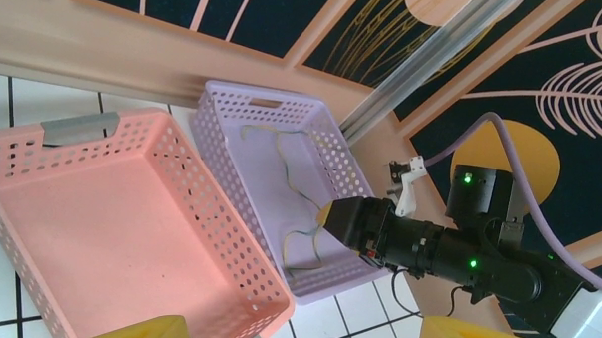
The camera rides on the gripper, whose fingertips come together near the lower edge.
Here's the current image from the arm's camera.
Would the hand remain short of the pink basket located at (225, 228) following a 20 cm forward move along its axis?
1) No 2) Yes
2
Lateral shift needed to align the end effector with the pink basket located at (225, 228)?
1) right: 9.1 cm 2) left: 9.1 cm
2
